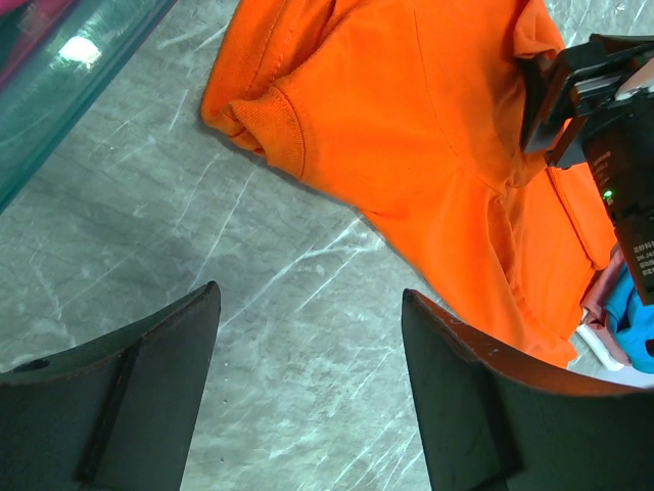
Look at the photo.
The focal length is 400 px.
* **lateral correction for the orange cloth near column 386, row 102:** Right.
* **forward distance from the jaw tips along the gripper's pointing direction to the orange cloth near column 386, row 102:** 0.13m.
